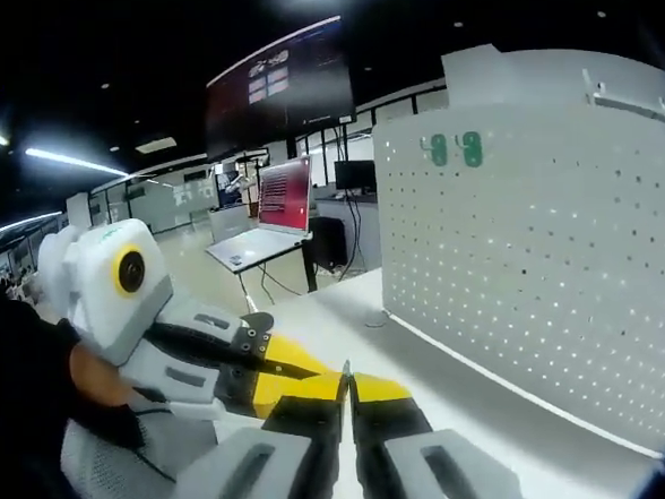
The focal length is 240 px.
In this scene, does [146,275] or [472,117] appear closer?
[146,275]

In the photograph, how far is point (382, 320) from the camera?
18.18 inches

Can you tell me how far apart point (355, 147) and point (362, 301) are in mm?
4621

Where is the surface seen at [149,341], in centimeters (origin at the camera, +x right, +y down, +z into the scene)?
(-11.3, 5.4, 10.7)

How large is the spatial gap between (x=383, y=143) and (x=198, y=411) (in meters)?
0.410

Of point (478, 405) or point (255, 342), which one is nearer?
point (255, 342)

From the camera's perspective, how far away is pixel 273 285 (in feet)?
8.520

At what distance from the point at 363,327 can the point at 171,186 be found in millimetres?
5772

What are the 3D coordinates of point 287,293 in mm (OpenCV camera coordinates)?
(-452, 442, 2361)

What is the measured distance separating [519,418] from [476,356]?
0.125 m

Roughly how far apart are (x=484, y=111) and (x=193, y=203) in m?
5.836

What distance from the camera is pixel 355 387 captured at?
0.084m

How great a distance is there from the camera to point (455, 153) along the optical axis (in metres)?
0.257

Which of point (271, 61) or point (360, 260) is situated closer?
point (271, 61)

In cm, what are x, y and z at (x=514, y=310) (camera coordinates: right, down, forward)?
(22.4, 7.3, 22.7)

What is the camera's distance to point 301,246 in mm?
684

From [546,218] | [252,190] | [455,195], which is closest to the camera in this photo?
[546,218]

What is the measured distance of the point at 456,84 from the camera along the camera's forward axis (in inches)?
82.48

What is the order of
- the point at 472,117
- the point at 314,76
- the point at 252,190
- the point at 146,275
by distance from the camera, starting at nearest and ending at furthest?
the point at 146,275
the point at 472,117
the point at 314,76
the point at 252,190

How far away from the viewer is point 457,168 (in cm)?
26.2

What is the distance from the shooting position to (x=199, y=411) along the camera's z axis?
0.290 ft

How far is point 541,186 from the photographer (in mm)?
170

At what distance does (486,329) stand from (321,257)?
8.351ft
